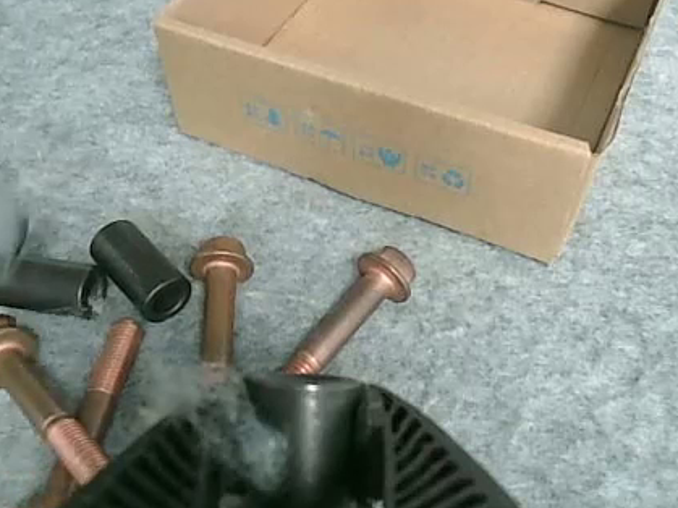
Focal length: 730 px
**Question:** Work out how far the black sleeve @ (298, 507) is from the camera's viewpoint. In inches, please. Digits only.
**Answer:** 4.6

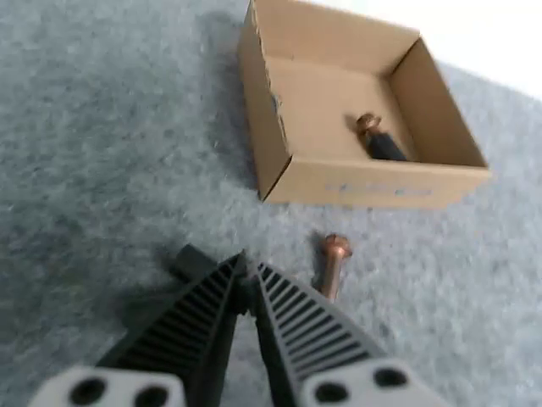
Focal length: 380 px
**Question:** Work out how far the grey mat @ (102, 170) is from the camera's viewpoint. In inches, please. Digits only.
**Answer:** 8.4

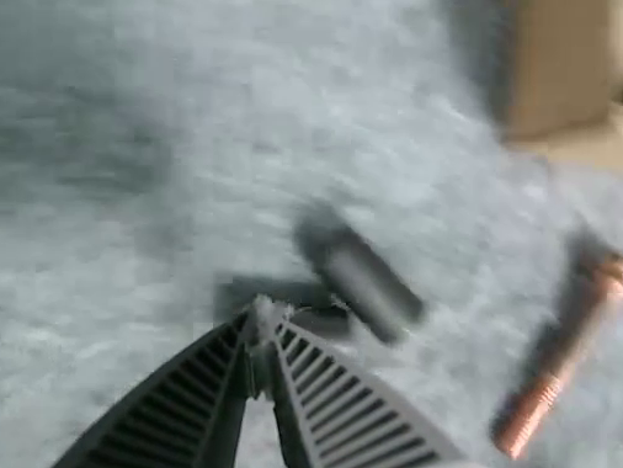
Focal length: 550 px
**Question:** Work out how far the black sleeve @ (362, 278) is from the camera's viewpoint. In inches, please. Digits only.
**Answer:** 6.3

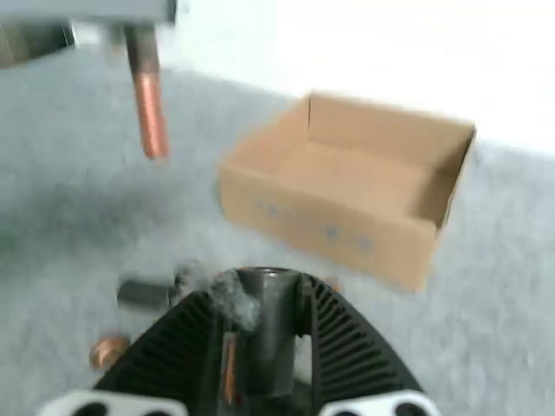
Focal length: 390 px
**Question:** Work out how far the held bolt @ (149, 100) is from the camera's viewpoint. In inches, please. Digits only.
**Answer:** 5.0

